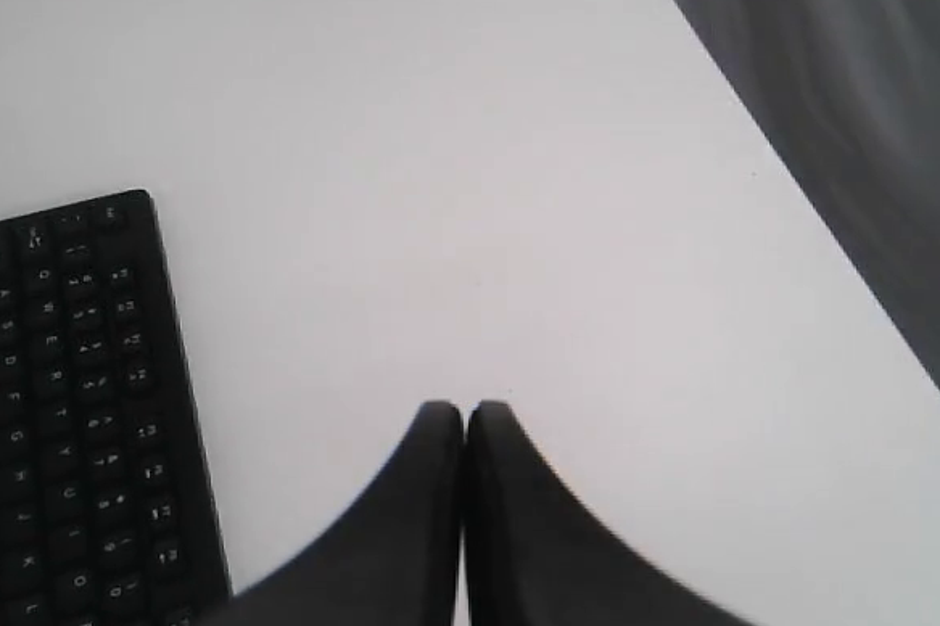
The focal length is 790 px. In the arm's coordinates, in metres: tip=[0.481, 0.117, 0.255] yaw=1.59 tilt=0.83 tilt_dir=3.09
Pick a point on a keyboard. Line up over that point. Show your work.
Keyboard: at (81, 551)
Where the gripper would land: (402, 621)
Gap right in the picture: about -0.139 m
Gap up in the picture: about 0.025 m
Picture right, in the arm's axes = (cos(yaw), sin(yaw)) = (cos(1.59), sin(1.59)) = (-0.019, 1.000)
Picture up, in the arm's axes = (-sin(yaw), cos(yaw)) = (-1.000, -0.019)
Move = gap right * picture right + gap up * picture up = -0.139 * (-0.019, 1.000) + 0.025 * (-1.000, -0.019) = (-0.022, -0.139) m
Goal = tip + move = (0.481, 0.117) + (-0.022, -0.139) = (0.459, -0.022) m
Length of the move = sqrt((-0.022)^2 + (-0.139)^2) = 0.141 m
Already lined up (within 0.02 m)? 0.141 >= 0.02, so no
